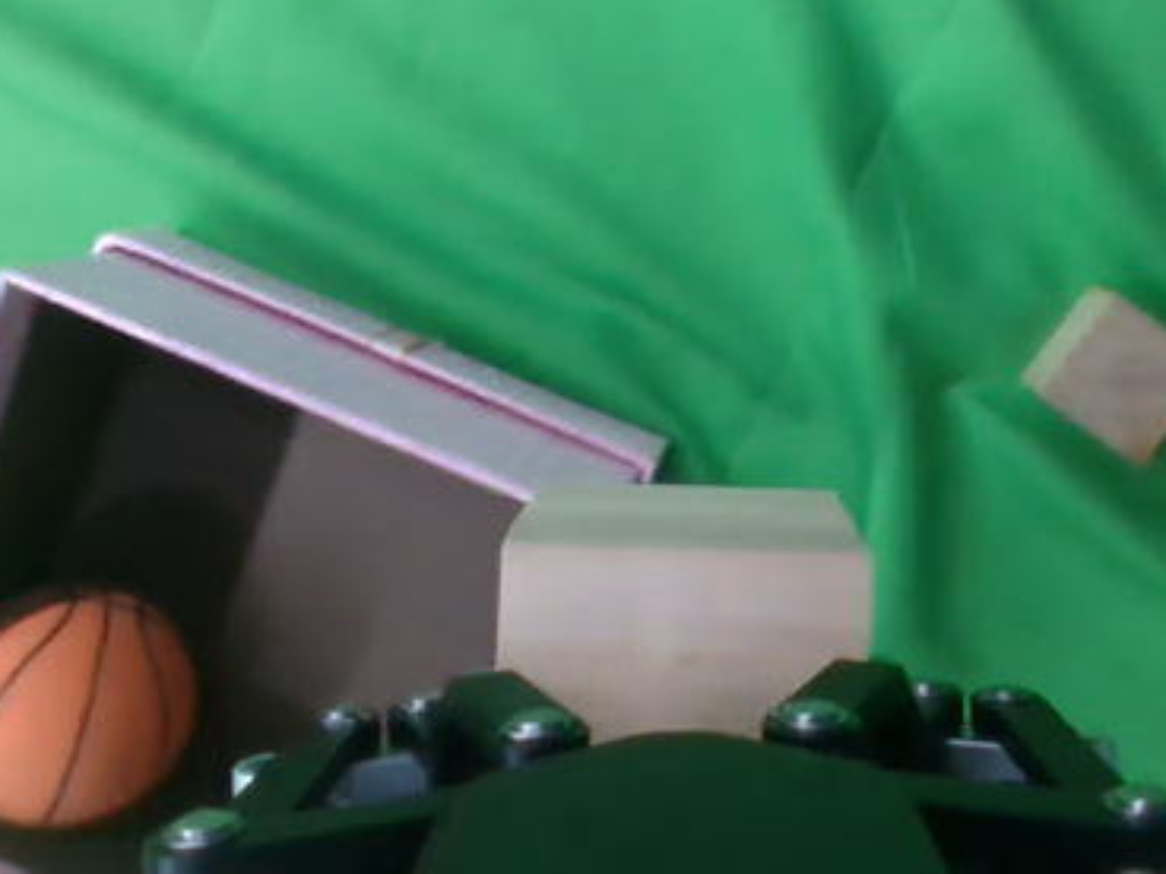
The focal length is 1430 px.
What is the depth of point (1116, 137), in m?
0.369
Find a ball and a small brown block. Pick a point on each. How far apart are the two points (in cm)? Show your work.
Ball: at (68, 714), depth: about 34.1 cm
Small brown block: at (1116, 372), depth: about 34.8 cm
Offset in the image plane: about 26.4 cm
Depth offset = 34.8 - 34.1 = 0.7 cm
Total distance = sqrt(offset in the image plane^2 + depth offset^2) = sqrt(26.4^2 + 0.7^2) = 26.4 cm
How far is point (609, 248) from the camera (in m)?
0.383
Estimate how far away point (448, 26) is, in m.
0.383
